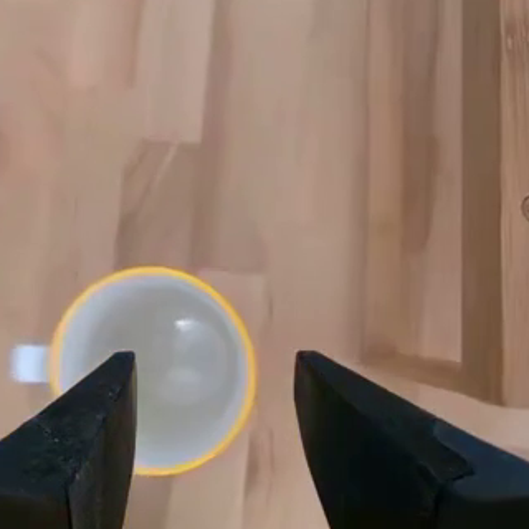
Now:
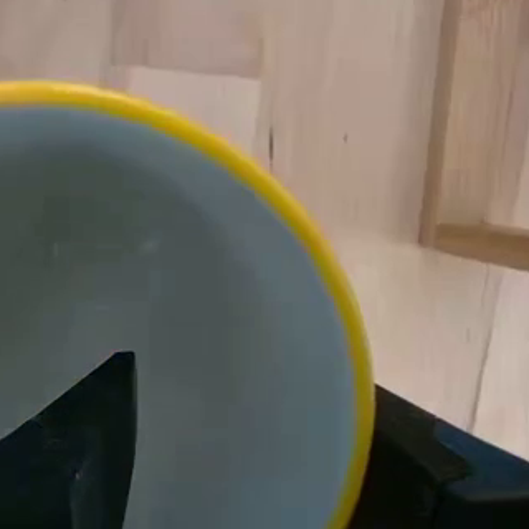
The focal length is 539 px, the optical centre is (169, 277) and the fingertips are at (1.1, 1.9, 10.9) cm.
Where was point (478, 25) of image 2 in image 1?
[381, 239]
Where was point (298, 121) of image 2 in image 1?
[285, 295]
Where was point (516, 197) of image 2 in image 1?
[420, 339]
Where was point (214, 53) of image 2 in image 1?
[241, 261]
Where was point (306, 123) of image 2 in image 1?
[289, 296]
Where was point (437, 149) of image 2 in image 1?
[364, 309]
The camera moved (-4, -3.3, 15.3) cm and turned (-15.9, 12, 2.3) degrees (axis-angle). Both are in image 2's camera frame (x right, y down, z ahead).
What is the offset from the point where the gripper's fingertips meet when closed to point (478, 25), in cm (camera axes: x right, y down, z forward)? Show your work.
Same point in image 1: (381, 239)
Lens distortion: small
Without the rotation = (381, 239) rotated by (15.9, -12, -2.3) degrees = (262, 82)
Shift in x = 262 - 478 = -216 px
Pixels from centre = 262 - 169 = 93 px
Depth = (focal length · move right - pixels from centre · move ahead) / shift = (539 · (-4) - 93 · 15.3) / (-216) = (-2156 - 1422.9) / (-216) = -3578.9 / (-216) = 16.6 cm
Right of the camera ≈ 9.7 cm
Down from the camera ≈ -7.9 cm
Offset = (right, down, depth) - fingertips = (9.7, -7.9, 16.6) - (1.1, 1.9, 10.9) = (8.6, -9.8, 5.7) cm
Between the fingers? no
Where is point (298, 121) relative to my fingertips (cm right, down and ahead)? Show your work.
Same point in image 1: (285, 295)
Lens distortion: small
Without the rotation = (285, 295) rotated by (15.9, -12, -2.3) degrees = (169, 141)
Shift in x = 169 - 298 = -129 px
Pixels from centre = 169 - 169 = 0 px
Depth = (focal length · move right - pixels from centre · move ahead) / shift = (539 · (-4) - 0 · 15.3) / (-129) = (-2156 - 0) / (-129) = -2156 / (-129) = 16.7 cm
Right of the camera = (x - centre x) · depth / focal length = (298 - 169) · 16.7 / 539 = 4.0 cm
Down from the camera = (y - centre y) · depth / focal length = (121 - 277) · 16.7 / 539 = -4.8 cm
Offset = (right, down, depth) - fingertips = (4.0, -4.8, 16.7) - (1.1, 1.9, 10.9) = (2.9, -6.7, 5.8) cm
Between the fingers? no
